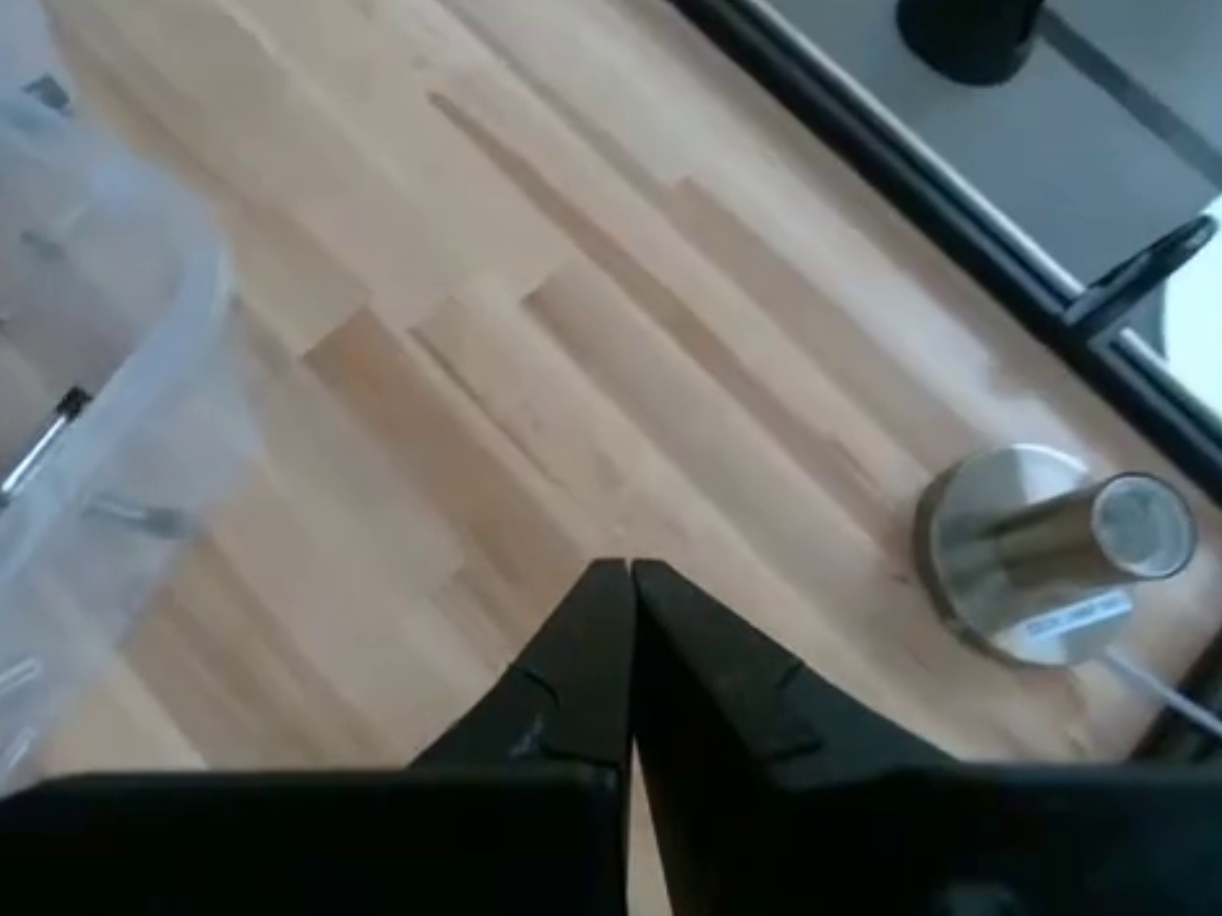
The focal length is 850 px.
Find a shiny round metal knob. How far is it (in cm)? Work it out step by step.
Location: (1041, 551)
Edges: (964, 459), (1123, 619)
Apparent size = sqrt((1123 - 964)^2 + (619 - 459)^2) = 226 px
True size ≈ 9.7 cm
Distance = focal length * true size / apparent size = 850 * 9.7 / 226 = 36.5 cm
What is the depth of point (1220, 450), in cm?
39.9
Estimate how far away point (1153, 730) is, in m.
0.368
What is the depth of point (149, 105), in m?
0.403
